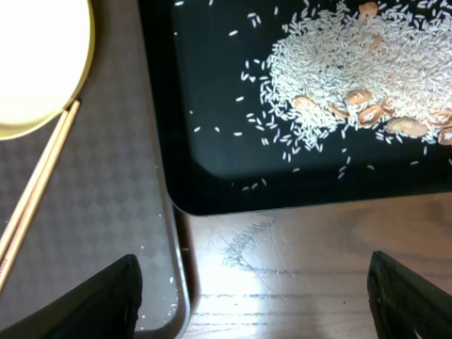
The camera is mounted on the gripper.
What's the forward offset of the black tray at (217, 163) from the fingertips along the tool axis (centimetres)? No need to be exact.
The gripper's remaining advance to be level with the black tray at (217, 163) is 17 centimetres.

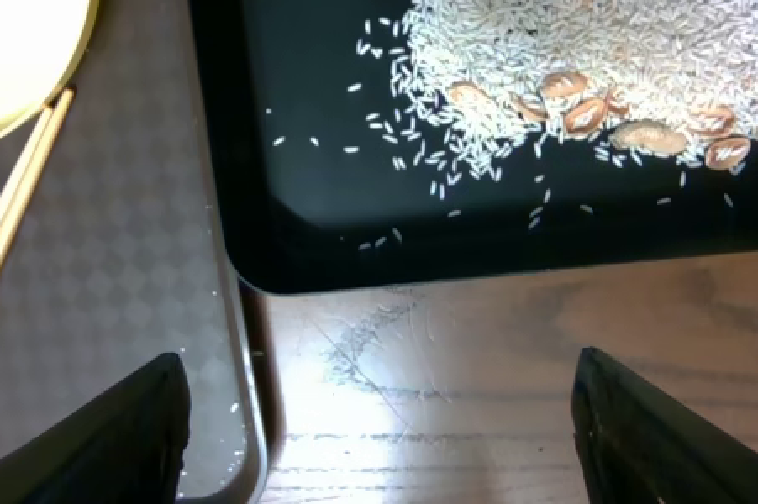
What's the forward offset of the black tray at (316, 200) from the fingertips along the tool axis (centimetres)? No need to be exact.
The gripper's remaining advance to be level with the black tray at (316, 200) is 17 centimetres.

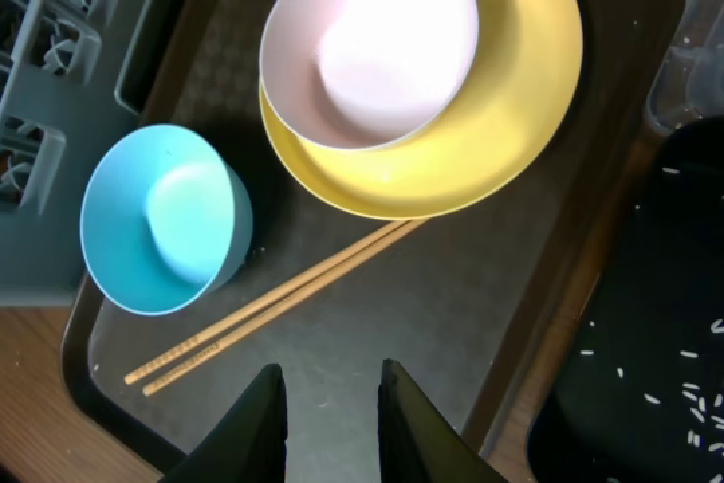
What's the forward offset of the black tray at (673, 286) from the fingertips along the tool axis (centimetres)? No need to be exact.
The gripper's remaining advance to be level with the black tray at (673, 286) is 12 centimetres.

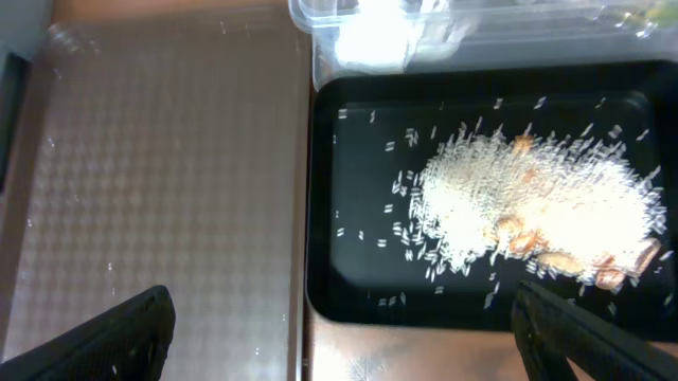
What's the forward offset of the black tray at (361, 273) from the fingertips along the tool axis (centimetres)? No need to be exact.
The gripper's remaining advance to be level with the black tray at (361, 273) is 15 centimetres.

